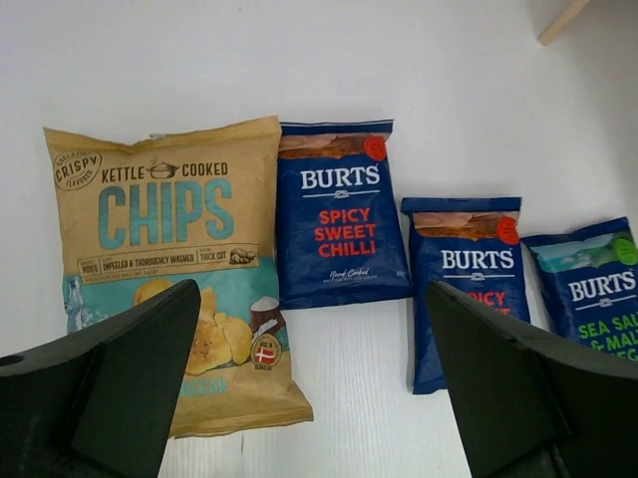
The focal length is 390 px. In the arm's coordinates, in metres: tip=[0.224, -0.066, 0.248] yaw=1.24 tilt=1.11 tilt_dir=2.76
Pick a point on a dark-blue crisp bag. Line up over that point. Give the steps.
Dark-blue crisp bag: at (464, 239)
Spot straight below the gripper: (289, 321)
Gap right in the image ≈ 0.173 m
Gap up in the image ≈ 0.083 m
Image right, in the arm's axes = (cos(yaw), sin(yaw)) = (cos(1.24), sin(1.24)) = (0.325, 0.946)
Image up, in the arm's axes = (-sin(yaw), cos(yaw)) = (-0.946, 0.325)
Move = gap right * image right + gap up * image up = 0.173 * (0.325, 0.946) + 0.083 * (-0.946, 0.325) = (-0.022, 0.191) m
Goal = tip + move = (0.224, -0.066) + (-0.022, 0.191) = (0.202, 0.125) m
Length of the move = sqrt((-0.022)^2 + 0.191^2) = 0.192 m
Lined up already (within 0.02 m)? 0.192 >= 0.02, so no
